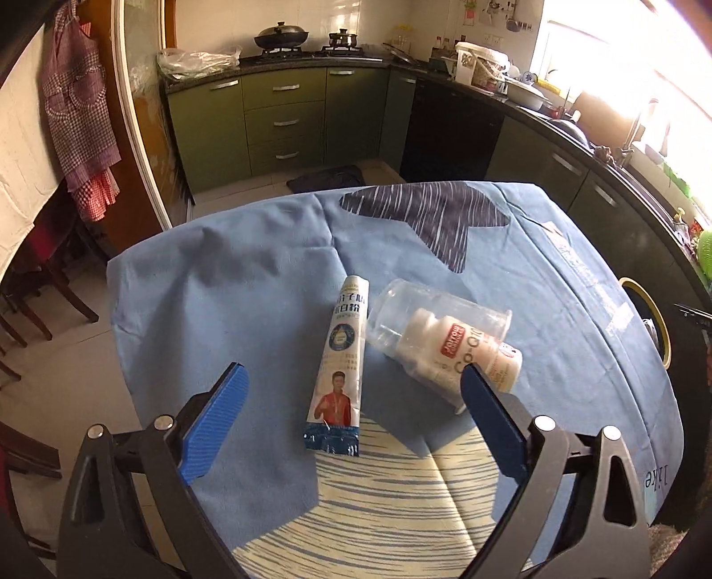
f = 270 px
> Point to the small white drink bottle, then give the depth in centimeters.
(463, 356), 15.9 centimetres
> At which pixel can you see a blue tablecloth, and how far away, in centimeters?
(232, 312), 21.5 centimetres
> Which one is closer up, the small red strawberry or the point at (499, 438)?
Small red strawberry not visible.
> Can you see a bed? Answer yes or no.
No.
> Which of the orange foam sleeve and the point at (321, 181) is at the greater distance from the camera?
Not visible.
